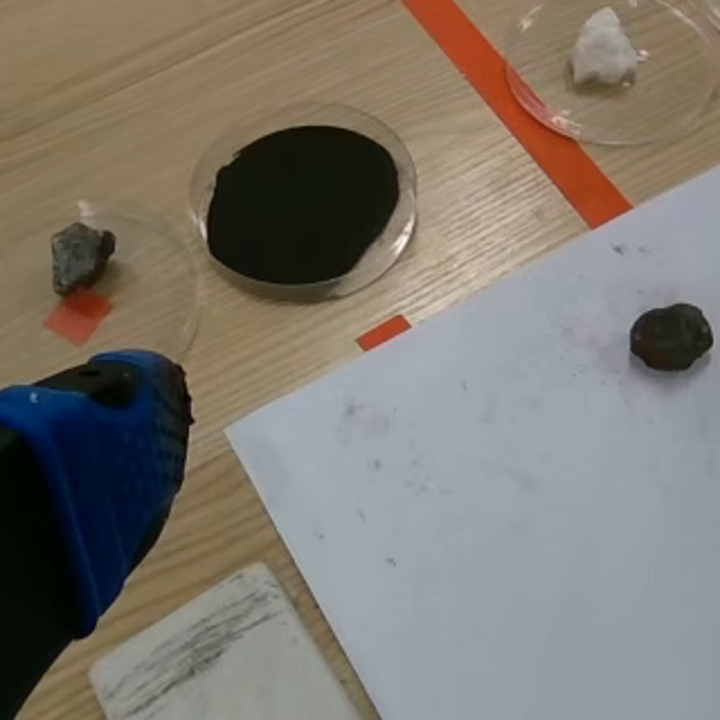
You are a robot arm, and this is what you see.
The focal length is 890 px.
Query: Can the hand, opened 1.6 centimeters, get around the smaller mineral located at (671,336)? Answer yes or no.
Result: no
